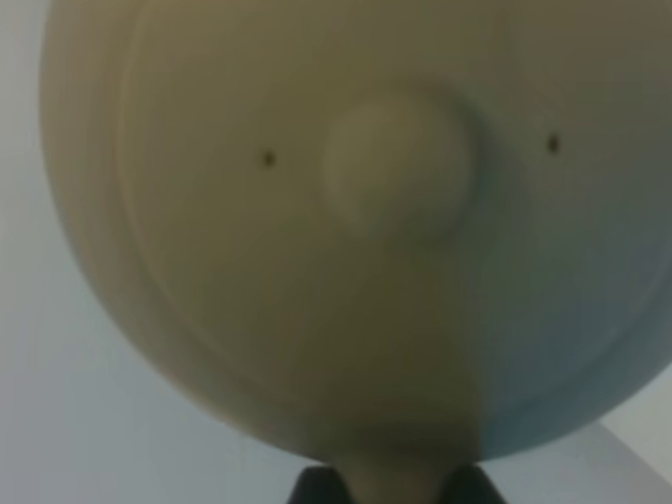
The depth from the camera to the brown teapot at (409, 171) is 9.2 cm.
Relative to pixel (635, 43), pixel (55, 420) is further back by 28.5 cm.
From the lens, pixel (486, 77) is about 9.1 cm away.
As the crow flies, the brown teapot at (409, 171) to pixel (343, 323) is 1.8 cm.
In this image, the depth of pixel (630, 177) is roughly 9.6 cm.
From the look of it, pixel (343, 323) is 10.0 cm from the camera.
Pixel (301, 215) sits 9.6 cm from the camera.
